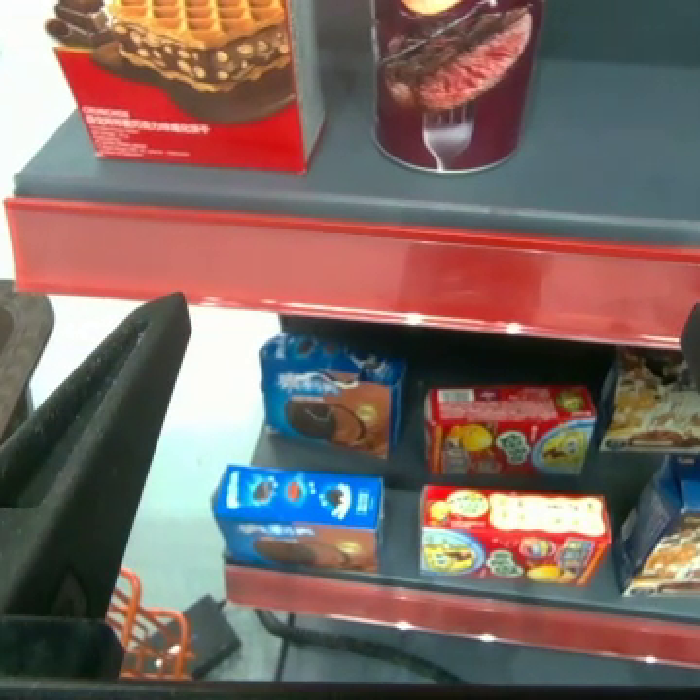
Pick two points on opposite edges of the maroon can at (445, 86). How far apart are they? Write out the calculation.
Real size ≈ 5.9 cm
Edges: (378, 86), (527, 86)
Apparent size = 527 - 378 = 149 px
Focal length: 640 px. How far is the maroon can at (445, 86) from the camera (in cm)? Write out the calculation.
Distance from the camera = focal length * real size / apparent size = 640 * 5.9 / 149 = 25.3 cm
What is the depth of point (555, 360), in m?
0.64
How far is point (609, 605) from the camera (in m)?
0.54
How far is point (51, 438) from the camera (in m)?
0.09
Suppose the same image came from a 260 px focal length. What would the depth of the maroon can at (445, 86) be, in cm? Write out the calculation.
Distance from the camera = focal length * real size / apparent size = 260 * 5.9 / 149 = 10.3 cm
